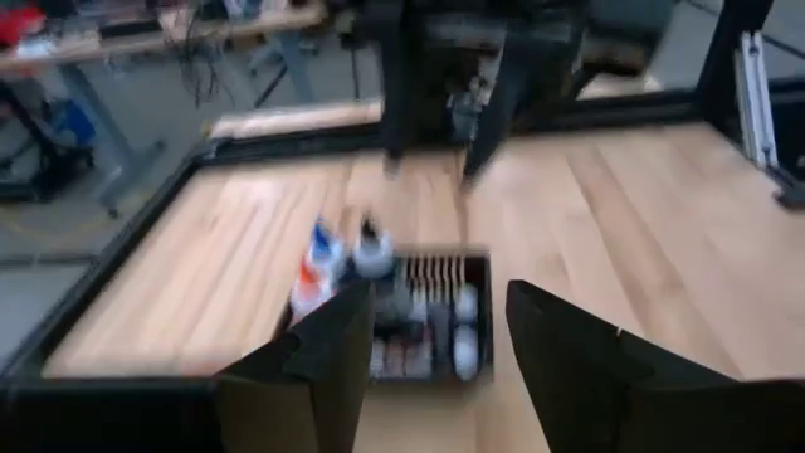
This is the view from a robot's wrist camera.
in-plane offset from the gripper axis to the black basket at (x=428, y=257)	Right: 1 centimetre, then down: 8 centimetres.
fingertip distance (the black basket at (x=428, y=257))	23 centimetres.
